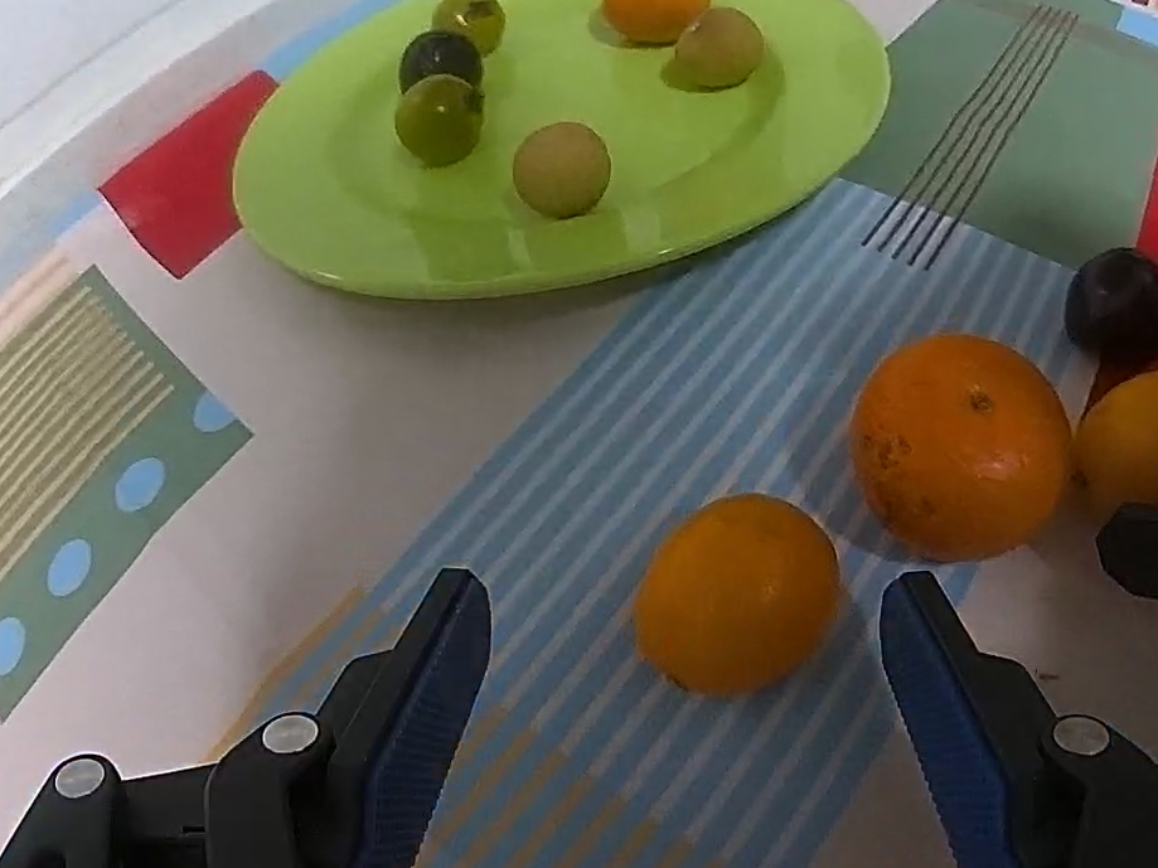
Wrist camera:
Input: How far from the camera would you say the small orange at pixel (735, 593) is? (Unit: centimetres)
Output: The camera is separated from the small orange at pixel (735, 593) by 11.6 cm.
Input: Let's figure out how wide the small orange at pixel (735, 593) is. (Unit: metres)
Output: The physical width of the small orange at pixel (735, 593) comes out to 0.032 m.
